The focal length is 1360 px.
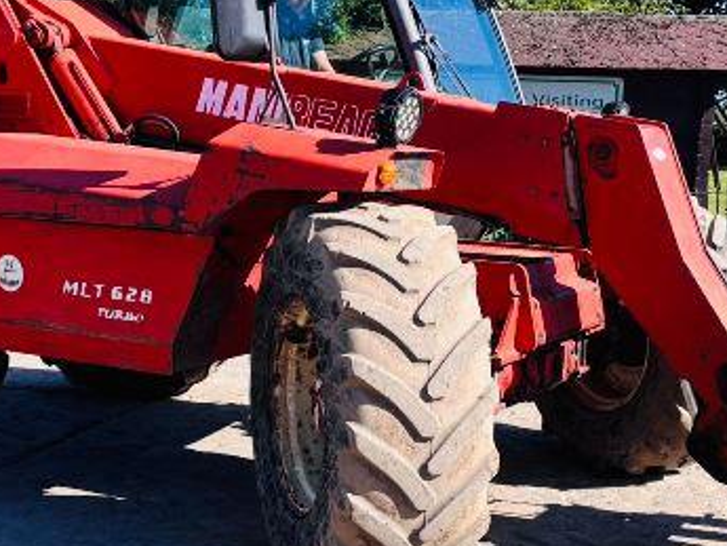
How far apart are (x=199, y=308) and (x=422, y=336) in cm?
126

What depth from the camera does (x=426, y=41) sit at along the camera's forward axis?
5.57 m

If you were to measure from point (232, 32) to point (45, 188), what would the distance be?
3.50ft

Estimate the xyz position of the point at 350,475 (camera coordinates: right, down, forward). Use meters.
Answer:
(-0.04, 0.62, 4.21)

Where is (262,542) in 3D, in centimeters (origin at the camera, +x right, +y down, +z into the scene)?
(-40, 107, 542)

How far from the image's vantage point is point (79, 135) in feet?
19.7

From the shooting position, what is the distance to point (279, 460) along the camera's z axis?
4.82 m

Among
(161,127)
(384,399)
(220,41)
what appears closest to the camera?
(384,399)

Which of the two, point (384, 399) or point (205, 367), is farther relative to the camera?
point (205, 367)

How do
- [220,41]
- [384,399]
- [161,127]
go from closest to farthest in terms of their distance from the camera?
[384,399] < [220,41] < [161,127]

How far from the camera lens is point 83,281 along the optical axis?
213 inches

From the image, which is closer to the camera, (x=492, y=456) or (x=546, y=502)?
(x=492, y=456)

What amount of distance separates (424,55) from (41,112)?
5.73 feet

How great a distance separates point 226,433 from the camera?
7.33 meters

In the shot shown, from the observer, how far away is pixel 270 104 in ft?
18.3

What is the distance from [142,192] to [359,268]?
1.20 meters

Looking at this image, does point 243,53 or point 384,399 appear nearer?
point 384,399

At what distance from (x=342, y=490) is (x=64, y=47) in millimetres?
2766

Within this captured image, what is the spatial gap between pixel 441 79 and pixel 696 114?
36.9 feet

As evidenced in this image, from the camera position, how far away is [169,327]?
523 centimetres

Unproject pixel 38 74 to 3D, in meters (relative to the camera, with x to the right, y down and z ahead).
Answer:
(-1.41, -0.86, 6.04)

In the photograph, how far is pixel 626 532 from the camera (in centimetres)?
563

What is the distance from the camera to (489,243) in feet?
19.7
